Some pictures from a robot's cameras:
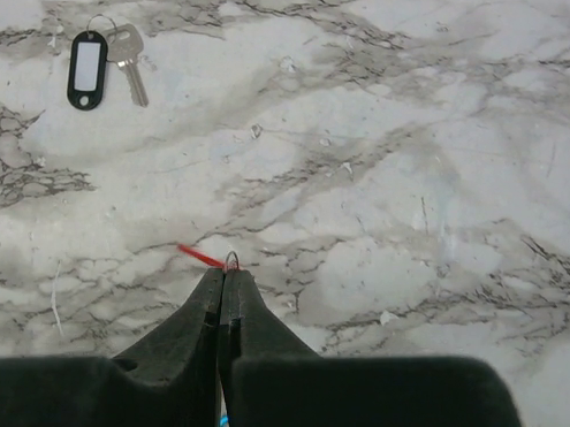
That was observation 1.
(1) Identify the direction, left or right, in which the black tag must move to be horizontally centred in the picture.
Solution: right
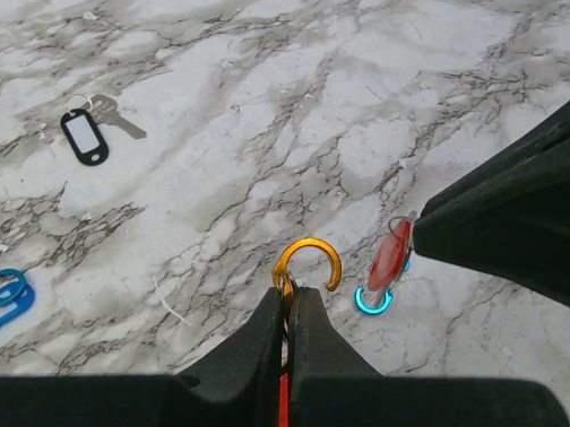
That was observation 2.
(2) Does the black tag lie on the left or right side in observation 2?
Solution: left
